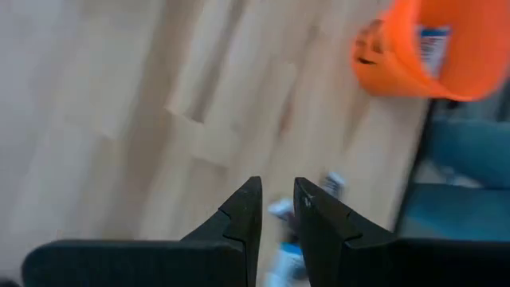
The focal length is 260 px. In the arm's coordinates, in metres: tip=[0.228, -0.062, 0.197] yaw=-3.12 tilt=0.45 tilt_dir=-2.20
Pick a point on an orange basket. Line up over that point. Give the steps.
Orange basket: at (390, 71)
Spot straight below the gripper: (217, 162)
Offset right in the image ~ 0.184 m
Offset up in the image ~ 0.102 m
Image right, in the arm's axes = (cos(yaw), sin(yaw)) = (cos(-3.12), sin(-3.12)) = (-1.000, -0.022)
Image up, in the arm's axes = (-sin(yaw), cos(yaw)) = (0.022, -1.000)
Move = offset right * image right + offset up * image up = 0.184 * (-1.000, -0.022) + 0.102 * (0.022, -1.000) = (-0.182, -0.106) m
Target = tip + move = (0.228, -0.062) + (-0.182, -0.106) = (0.046, -0.168) m
Distance to move = sqrt((-0.182)**2 + (-0.106)**2) = 0.211 m
Lined up already (within 0.02 m)? 0.211 >= 0.02, so no
